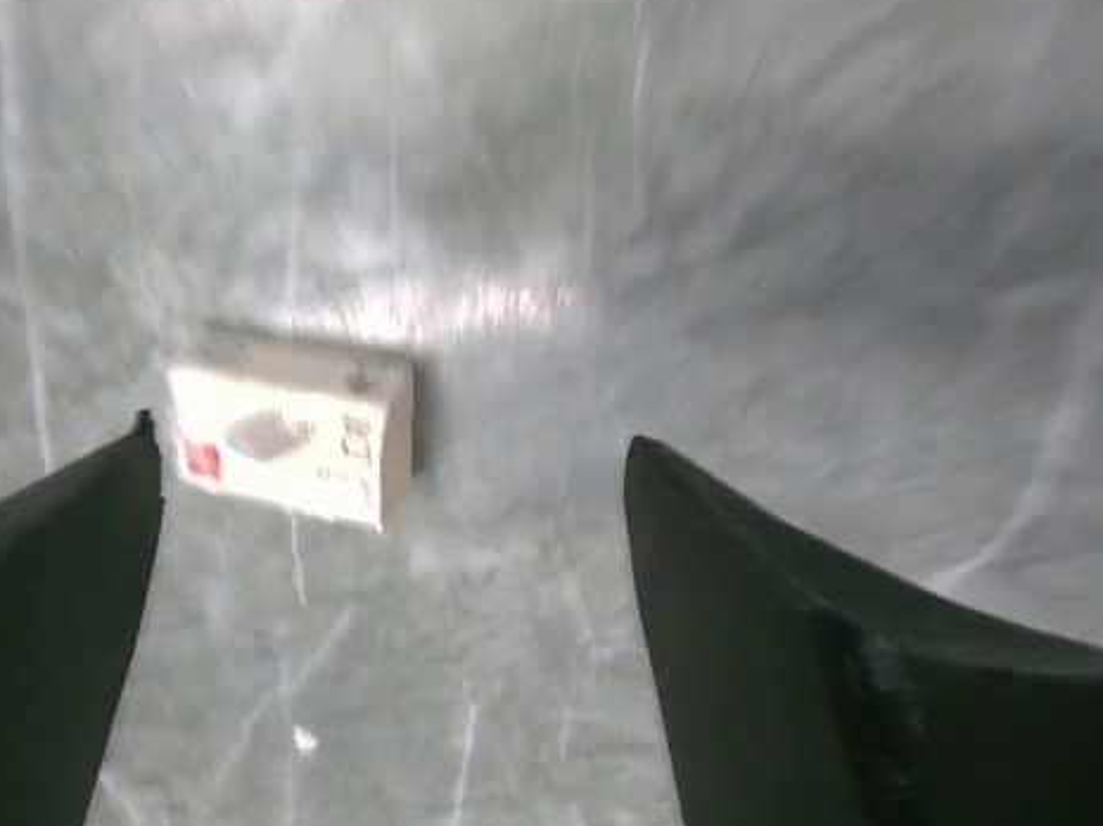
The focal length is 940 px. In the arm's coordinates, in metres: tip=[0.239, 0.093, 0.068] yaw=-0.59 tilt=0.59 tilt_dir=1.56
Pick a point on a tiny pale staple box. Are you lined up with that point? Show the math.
Tiny pale staple box: at (297, 426)
Spot straight below the gripper: (491, 329)
Gap right in the image ≈ -0.038 m
Gap up in the image ≈ -0.022 m
Image right, in the arm's axes = (cos(yaw), sin(yaw)) = (cos(-0.59), sin(-0.59)) = (0.831, -0.556)
Image up, in the arm's axes = (-sin(yaw), cos(yaw)) = (0.556, 0.831)
Move = gap right × image right + gap up × image up = -0.038 × (0.831, -0.556) + (-0.022) × (0.556, 0.831) = (-0.044, 0.003) m
Target = tip + move = (0.239, 0.093) + (-0.044, 0.003) = (0.195, 0.096) m
Distance to move = √((-0.044)² + 0.003²) = 0.044 m
Lined up (within 0.02 m)? 0.044 ≥ 0.02, so no
